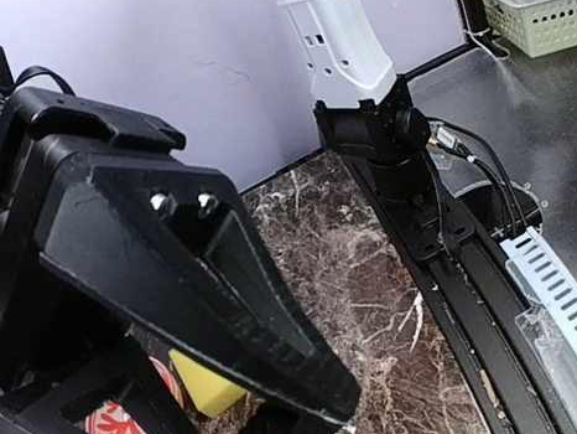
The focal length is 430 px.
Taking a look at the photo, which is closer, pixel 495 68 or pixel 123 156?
pixel 123 156

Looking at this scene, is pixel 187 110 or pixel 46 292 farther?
pixel 187 110

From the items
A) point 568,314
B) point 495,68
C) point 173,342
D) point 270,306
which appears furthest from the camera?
point 495,68

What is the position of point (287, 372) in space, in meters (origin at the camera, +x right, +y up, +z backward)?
(0.000, -0.031, -0.081)

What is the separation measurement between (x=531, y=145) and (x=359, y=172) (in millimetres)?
210

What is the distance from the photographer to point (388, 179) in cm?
41.4

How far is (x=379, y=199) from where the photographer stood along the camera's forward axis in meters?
0.463

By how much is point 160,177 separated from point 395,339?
316 millimetres

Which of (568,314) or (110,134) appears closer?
(110,134)

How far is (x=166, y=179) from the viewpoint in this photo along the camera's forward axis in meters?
0.093

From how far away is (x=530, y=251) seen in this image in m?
0.347

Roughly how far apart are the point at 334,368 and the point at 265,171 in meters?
0.587

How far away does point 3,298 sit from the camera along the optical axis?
8.0 centimetres

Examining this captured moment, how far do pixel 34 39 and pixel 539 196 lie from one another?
0.619 m

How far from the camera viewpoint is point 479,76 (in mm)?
537

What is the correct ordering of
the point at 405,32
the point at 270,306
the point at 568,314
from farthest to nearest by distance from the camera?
the point at 405,32 → the point at 568,314 → the point at 270,306

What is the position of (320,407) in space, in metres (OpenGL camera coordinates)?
(0.007, -0.039, -0.082)

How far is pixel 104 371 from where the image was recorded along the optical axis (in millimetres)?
121

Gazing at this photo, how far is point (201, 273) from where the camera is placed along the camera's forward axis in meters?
0.080

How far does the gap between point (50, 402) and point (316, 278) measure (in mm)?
355

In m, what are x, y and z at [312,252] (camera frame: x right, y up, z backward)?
(0.027, -0.039, -0.466)

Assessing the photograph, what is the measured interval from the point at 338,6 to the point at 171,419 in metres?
0.285

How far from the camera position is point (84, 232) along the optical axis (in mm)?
73
